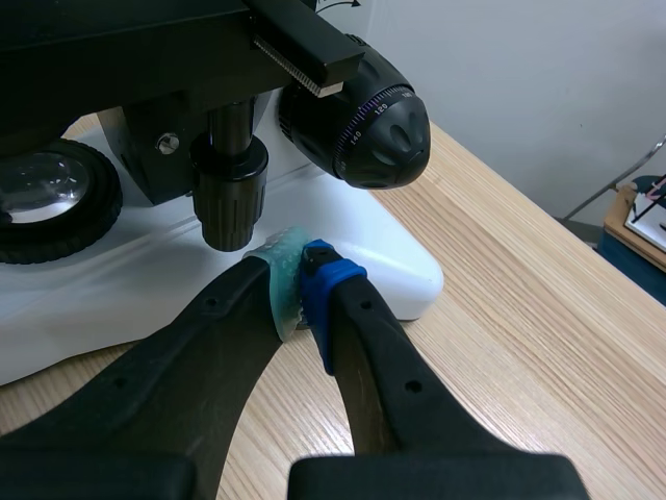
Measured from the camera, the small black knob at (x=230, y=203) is 151 mm away.
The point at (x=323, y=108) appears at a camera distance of 170 mm.
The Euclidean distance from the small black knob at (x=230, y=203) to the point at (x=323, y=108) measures 57 mm.
